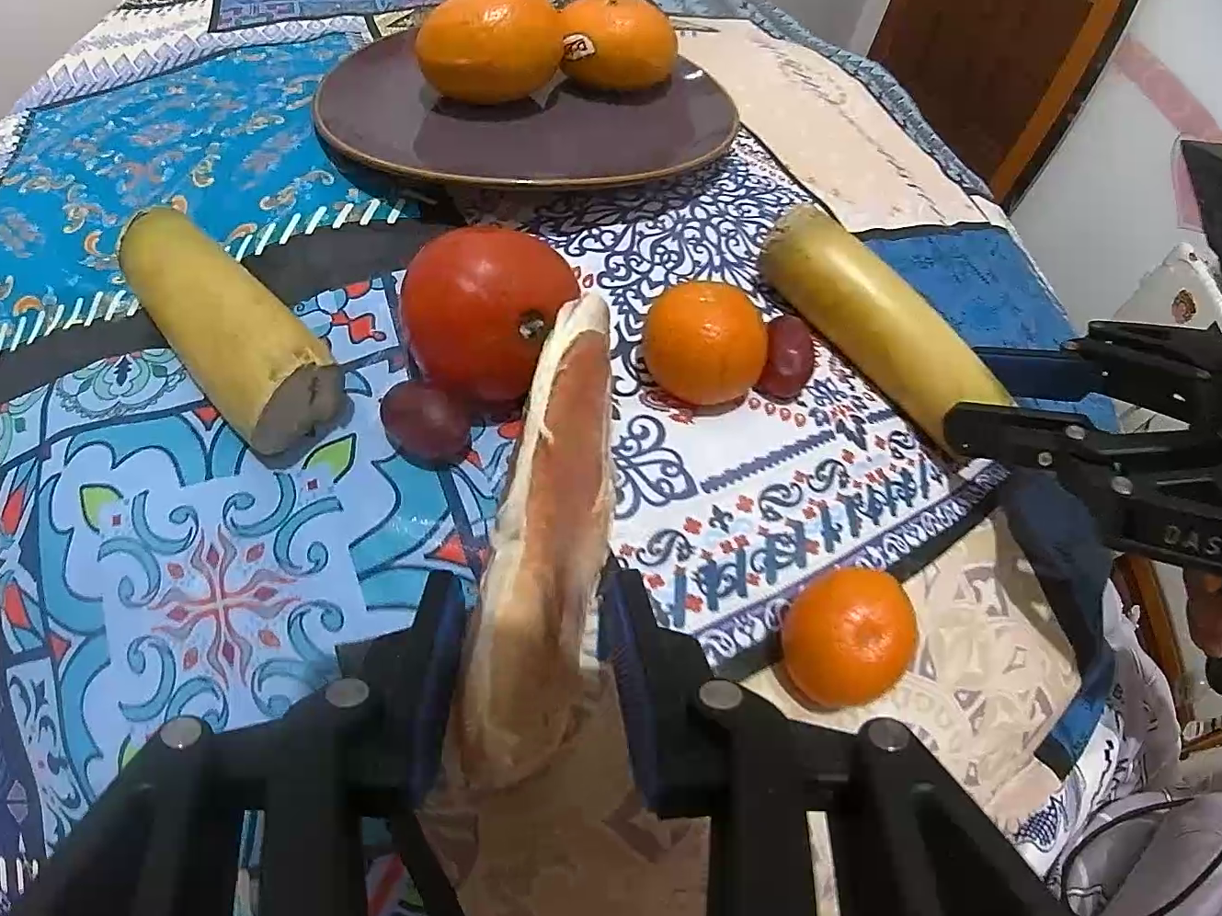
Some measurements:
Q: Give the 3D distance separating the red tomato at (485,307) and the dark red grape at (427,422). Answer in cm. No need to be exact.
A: It's about 3 cm.
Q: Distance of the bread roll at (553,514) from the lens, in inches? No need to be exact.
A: I'd estimate 4 in.
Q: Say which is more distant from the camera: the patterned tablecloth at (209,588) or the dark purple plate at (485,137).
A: I think the dark purple plate.
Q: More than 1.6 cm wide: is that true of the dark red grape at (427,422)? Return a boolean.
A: True
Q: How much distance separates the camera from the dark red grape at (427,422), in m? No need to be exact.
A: Close to 0.14 m.
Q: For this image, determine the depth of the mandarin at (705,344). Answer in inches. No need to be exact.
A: 6 in, roughly.
